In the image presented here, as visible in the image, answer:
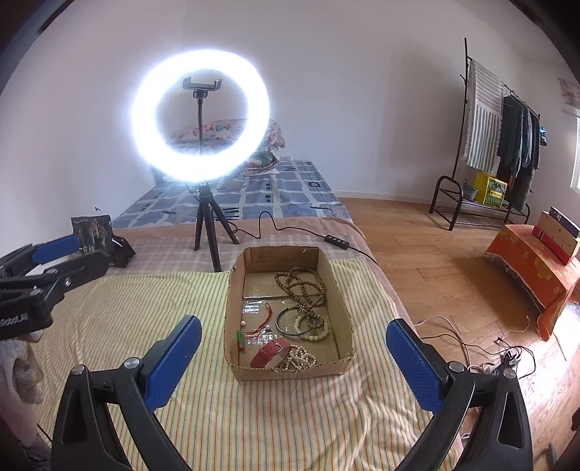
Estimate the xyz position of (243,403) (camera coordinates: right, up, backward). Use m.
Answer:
(-0.066, -0.208, -0.250)

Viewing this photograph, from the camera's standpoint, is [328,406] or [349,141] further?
[349,141]

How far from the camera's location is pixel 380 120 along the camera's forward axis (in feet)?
4.83

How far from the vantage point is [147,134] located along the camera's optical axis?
31.0 cm

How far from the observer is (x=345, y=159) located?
5.480ft

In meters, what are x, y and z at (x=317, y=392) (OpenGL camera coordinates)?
(0.037, -0.198, -0.269)

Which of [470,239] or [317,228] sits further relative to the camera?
[470,239]

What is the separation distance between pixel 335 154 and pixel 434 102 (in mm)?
1096

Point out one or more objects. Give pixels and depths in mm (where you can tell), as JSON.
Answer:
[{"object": "lit ring light", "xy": [199, 116]}, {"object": "red watch strap", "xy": [270, 353], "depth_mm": 261}, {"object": "dark bangle", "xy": [290, 322]}, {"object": "red cord", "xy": [269, 314]}, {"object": "white pearl string", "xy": [301, 357]}, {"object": "open cardboard box", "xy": [346, 308]}]

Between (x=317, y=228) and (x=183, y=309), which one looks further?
(x=317, y=228)

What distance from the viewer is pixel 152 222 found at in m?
0.71

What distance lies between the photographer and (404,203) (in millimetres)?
1847

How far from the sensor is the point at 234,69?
0.28 m

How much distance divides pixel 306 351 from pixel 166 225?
0.64 meters

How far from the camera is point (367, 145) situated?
1.60m

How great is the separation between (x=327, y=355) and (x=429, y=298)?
2.636ft

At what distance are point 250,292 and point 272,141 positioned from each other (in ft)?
3.10

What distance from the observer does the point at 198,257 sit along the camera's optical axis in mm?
529
